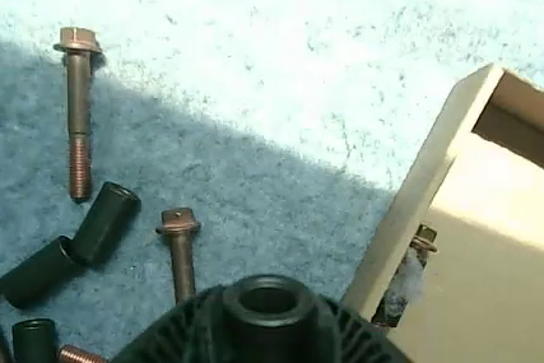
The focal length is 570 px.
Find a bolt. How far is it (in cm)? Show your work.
Location: (78, 43)
Opposite edges: (75, 27), (91, 182)
Apparent span = √((91 − 75)² + (182 − 27)²) = 156 px
Physical span ≈ 6.8 cm
Distance = focal length × physical span ÷ apparent span = 570 × 6.8 ÷ 156 = 24.8 cm
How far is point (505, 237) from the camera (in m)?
0.28
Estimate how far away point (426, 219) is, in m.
0.28
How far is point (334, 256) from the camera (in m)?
0.28
